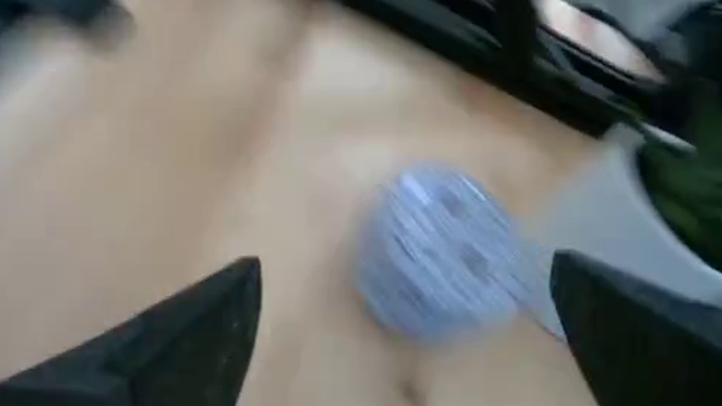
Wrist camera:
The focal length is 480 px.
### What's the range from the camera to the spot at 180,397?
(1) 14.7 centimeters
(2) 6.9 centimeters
2

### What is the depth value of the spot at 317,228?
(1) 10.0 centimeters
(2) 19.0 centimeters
2

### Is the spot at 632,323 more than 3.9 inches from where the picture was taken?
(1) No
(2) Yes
1

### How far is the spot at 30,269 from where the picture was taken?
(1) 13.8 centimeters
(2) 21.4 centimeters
1

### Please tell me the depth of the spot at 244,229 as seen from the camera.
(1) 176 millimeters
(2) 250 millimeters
1

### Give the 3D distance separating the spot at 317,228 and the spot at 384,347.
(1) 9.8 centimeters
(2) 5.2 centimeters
2

